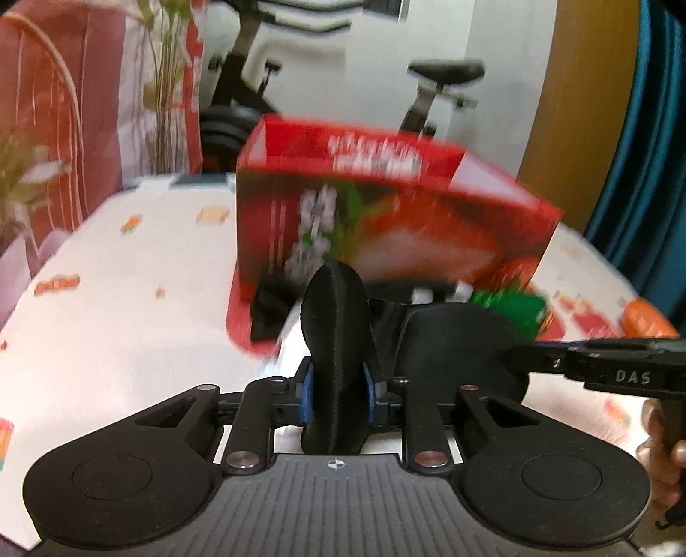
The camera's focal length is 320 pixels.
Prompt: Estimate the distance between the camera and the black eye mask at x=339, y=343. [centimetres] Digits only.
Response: 12.4

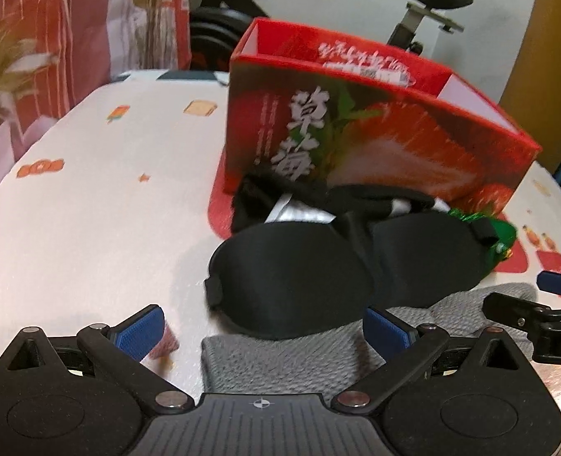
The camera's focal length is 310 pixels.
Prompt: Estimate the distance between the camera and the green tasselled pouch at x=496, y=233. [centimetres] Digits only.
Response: 22.2

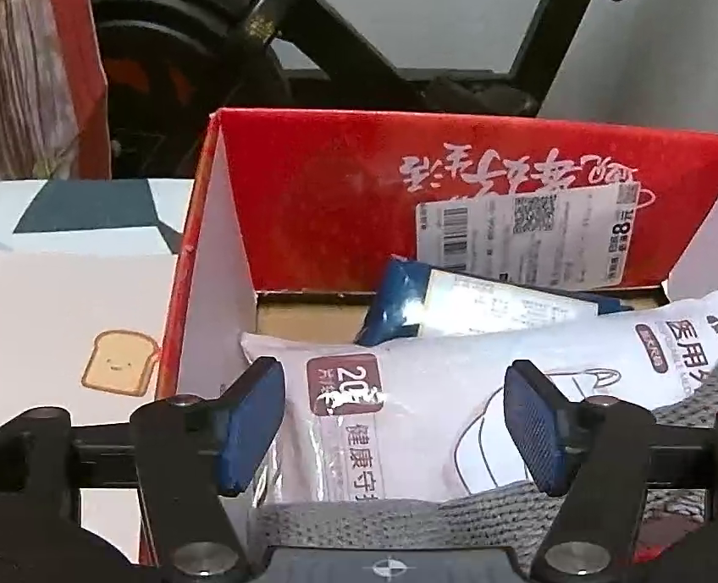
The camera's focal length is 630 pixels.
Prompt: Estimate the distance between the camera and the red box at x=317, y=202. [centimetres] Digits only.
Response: 31.8

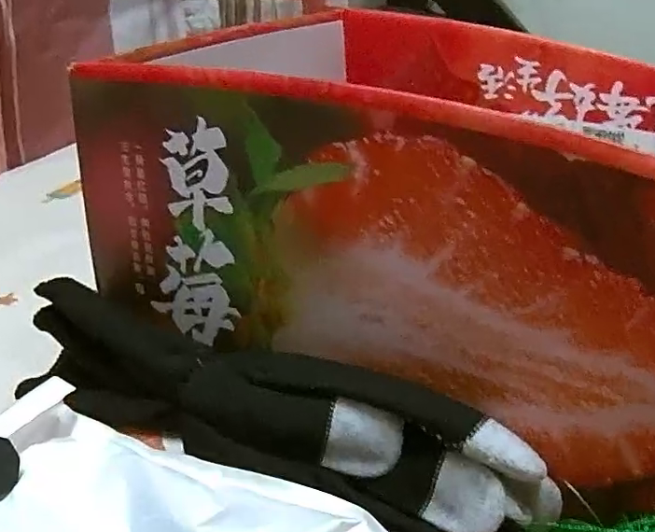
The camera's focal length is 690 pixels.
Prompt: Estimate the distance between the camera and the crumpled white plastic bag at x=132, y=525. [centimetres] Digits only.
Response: 14.9

